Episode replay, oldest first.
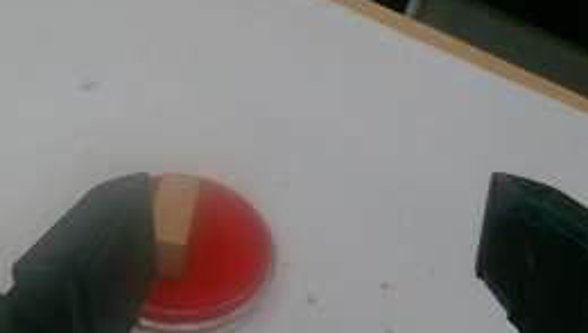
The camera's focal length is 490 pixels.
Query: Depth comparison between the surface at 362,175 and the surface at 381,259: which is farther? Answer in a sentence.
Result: It's the surface at 362,175.
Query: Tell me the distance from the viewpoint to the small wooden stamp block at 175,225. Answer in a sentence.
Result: The camera is 174mm from the small wooden stamp block at 175,225.
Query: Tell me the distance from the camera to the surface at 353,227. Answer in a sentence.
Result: The camera is 254mm from the surface at 353,227.
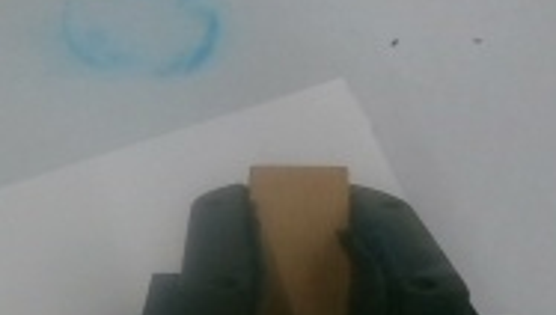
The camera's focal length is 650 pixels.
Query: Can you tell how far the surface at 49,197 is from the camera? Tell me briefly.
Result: Close to 176mm.
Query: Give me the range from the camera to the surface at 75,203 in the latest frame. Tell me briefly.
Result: Estimated at 177mm.
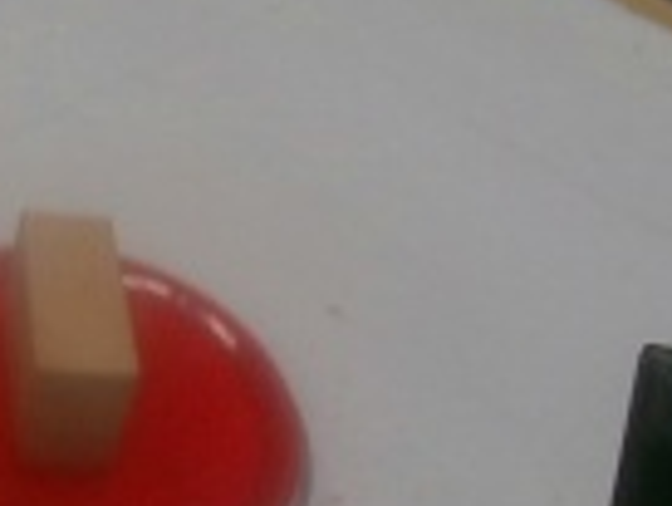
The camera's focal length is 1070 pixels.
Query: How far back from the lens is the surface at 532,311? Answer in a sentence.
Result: I'd say 266mm.
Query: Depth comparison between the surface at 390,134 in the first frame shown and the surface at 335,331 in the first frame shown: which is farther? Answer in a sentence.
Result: The surface at 390,134 in the first frame shown, it's more distant.
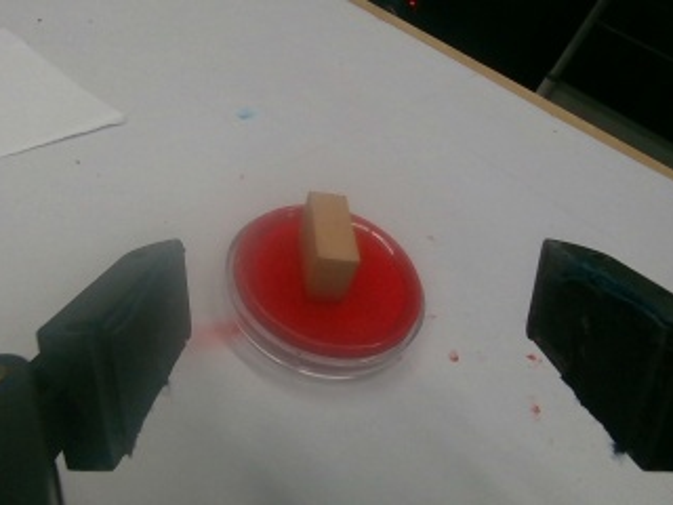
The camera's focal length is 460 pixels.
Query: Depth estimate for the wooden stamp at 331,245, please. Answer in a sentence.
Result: The depth is 155mm.
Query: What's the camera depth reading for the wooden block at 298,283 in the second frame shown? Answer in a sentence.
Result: Its depth is about 96mm.
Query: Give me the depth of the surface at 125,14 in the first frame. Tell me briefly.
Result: Around 357mm.
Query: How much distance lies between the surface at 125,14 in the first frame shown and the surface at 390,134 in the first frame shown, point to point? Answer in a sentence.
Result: It's about 208mm.
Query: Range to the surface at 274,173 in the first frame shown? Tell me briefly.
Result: Maybe 269mm.
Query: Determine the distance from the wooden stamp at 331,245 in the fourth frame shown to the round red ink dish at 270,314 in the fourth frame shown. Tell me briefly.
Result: Close to 32mm.
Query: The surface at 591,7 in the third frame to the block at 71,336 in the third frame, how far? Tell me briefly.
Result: About 334mm apart.
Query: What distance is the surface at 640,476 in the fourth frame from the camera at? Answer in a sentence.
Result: It's 175mm away.
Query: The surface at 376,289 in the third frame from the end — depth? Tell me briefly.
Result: 84mm from the camera.
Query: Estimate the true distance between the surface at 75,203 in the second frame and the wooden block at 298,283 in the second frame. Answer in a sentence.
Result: They're about 101mm apart.
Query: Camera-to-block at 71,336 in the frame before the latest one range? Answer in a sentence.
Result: It's roughly 146mm from the lens.
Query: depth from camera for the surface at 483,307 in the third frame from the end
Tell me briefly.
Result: Close to 185mm.
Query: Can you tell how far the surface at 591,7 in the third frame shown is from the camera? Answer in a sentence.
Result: It's roughly 436mm from the lens.
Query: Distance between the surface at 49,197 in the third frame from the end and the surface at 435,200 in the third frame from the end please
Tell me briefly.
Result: Best guess: 113mm.
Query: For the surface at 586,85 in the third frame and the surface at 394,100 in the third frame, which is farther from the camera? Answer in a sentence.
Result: That would be the surface at 586,85 in the third frame.
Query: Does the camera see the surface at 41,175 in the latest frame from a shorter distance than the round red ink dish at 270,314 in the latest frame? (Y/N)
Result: N
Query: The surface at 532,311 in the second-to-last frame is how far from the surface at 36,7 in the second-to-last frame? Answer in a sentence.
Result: The distance is about 155mm.
